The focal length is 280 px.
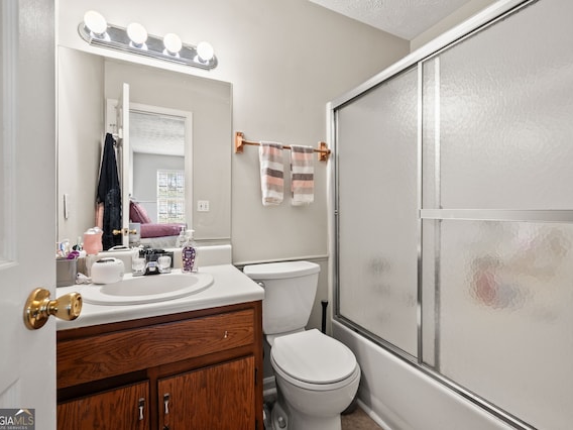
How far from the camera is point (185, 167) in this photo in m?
1.59

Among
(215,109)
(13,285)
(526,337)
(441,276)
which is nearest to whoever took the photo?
(13,285)

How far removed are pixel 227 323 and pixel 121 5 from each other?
5.51 ft

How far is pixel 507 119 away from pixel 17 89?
1.33m

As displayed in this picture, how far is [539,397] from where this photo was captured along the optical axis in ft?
2.98

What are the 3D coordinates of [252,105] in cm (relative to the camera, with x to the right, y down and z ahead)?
(-21, -69, 175)

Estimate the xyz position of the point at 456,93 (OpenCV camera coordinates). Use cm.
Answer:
(71, -51, 114)

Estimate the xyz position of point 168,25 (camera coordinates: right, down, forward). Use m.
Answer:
(-0.65, -1.05, 1.56)

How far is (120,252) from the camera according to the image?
1.42m

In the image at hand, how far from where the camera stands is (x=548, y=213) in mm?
865

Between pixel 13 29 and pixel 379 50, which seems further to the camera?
pixel 379 50

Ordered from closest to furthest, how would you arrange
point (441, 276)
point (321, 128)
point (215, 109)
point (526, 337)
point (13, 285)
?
point (13, 285)
point (526, 337)
point (441, 276)
point (215, 109)
point (321, 128)

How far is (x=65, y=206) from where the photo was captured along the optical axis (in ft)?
4.36

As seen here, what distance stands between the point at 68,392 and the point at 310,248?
54.6 inches

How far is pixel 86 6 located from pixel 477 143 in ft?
6.32

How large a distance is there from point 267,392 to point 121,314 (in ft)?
3.89

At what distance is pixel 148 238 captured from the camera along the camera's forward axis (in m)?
1.53

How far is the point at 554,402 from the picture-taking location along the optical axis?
2.86 feet

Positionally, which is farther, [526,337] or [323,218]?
[323,218]

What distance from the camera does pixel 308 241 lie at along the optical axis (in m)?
1.93

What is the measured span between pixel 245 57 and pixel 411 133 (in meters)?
1.11

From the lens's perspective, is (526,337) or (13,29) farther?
(526,337)

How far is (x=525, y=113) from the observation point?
927mm
